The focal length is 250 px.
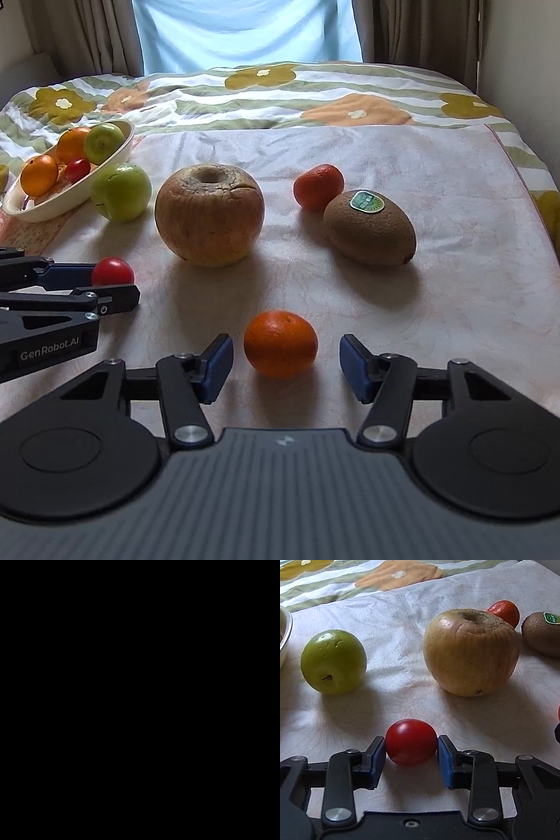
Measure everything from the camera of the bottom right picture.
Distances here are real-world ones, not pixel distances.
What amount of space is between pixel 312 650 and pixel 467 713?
129mm

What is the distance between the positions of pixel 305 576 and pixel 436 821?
1.007m

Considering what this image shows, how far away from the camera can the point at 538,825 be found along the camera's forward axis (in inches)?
2.19

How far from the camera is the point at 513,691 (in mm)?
203

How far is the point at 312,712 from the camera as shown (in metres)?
0.195

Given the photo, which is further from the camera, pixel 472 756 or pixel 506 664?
pixel 506 664

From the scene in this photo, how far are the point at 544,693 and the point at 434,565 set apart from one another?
0.773 m

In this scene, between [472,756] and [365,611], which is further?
[365,611]

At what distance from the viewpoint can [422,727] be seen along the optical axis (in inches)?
5.85

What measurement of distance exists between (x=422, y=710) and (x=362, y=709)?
1.87 inches

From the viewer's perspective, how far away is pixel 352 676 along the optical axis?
0.187 m

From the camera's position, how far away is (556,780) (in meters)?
0.082

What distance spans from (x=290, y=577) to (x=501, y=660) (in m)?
0.985

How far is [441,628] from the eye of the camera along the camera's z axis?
6.65 inches

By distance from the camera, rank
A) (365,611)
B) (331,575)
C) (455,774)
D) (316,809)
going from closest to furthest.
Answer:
(455,774) < (316,809) < (365,611) < (331,575)

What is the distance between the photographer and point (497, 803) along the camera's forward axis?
69 mm

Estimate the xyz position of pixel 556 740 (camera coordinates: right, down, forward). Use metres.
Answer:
(0.095, 0.029, 0.155)

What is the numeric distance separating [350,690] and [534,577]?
1.134 feet

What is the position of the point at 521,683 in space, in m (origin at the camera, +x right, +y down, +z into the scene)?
(0.090, -0.014, 0.208)

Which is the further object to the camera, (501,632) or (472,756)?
(501,632)

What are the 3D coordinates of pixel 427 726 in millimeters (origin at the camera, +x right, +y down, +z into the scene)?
(4, 16, 151)

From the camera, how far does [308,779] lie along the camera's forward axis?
0.305 feet

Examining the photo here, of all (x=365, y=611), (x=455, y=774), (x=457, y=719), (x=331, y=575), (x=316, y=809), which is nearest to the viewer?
(x=455, y=774)
